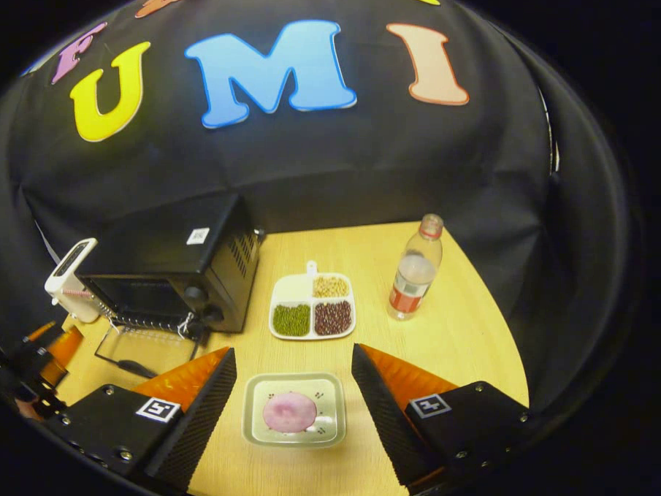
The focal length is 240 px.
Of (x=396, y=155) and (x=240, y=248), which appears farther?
(x=396, y=155)

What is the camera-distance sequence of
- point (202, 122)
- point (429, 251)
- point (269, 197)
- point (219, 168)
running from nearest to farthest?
point (429, 251) → point (202, 122) → point (219, 168) → point (269, 197)

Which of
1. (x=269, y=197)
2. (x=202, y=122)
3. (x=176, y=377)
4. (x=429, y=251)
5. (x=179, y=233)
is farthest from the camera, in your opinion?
(x=269, y=197)

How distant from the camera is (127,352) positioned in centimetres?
30.9

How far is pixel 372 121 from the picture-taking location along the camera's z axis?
42.7 centimetres

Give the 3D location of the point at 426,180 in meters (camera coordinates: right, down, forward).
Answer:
(0.247, -0.191, 0.533)

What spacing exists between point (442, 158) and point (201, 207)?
56.6 cm

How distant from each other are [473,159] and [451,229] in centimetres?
24.8

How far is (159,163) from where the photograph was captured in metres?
0.407

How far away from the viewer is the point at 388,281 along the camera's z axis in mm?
470

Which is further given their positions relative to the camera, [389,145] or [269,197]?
[269,197]

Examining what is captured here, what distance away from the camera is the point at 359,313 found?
0.409 meters

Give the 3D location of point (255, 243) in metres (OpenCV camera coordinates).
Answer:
(-0.169, -0.012, 0.508)

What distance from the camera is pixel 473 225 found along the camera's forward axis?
24.66 inches

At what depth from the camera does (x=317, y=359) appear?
0.337m

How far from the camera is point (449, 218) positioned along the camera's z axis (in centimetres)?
62.1

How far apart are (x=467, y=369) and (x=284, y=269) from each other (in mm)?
444

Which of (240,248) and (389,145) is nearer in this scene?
(240,248)

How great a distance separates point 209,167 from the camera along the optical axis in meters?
0.445

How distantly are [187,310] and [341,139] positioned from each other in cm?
49.0

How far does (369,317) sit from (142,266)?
0.391m

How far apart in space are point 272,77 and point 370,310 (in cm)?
55.1

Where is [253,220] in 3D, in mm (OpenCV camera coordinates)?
(-194, -79, 563)
